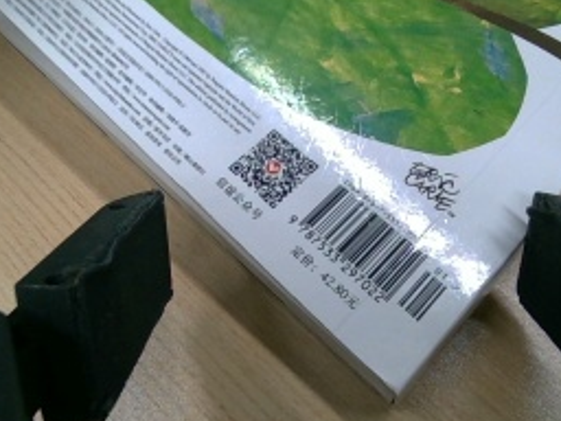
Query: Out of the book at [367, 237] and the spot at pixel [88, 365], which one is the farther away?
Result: The book at [367, 237]
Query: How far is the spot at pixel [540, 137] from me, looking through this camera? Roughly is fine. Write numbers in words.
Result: Eleven centimetres
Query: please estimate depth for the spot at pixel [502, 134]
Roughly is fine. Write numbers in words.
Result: Eleven centimetres
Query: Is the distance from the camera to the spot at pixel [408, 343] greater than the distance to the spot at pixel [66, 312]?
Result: Yes
